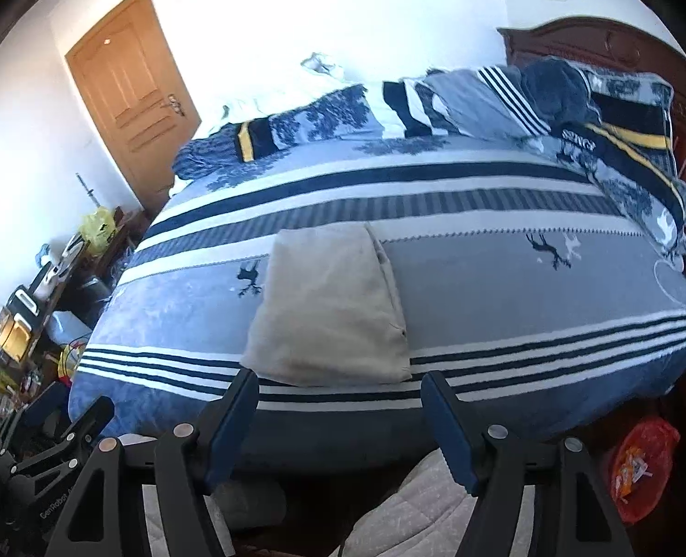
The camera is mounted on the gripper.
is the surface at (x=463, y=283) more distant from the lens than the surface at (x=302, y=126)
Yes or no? no
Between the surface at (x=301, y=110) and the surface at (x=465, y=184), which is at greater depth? The surface at (x=301, y=110), by depth.
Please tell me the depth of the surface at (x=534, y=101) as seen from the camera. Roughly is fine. Depth: 606mm.
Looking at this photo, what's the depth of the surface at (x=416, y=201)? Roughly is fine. Somewhere near 607mm.
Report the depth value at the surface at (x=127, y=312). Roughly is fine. The depth is 562mm.
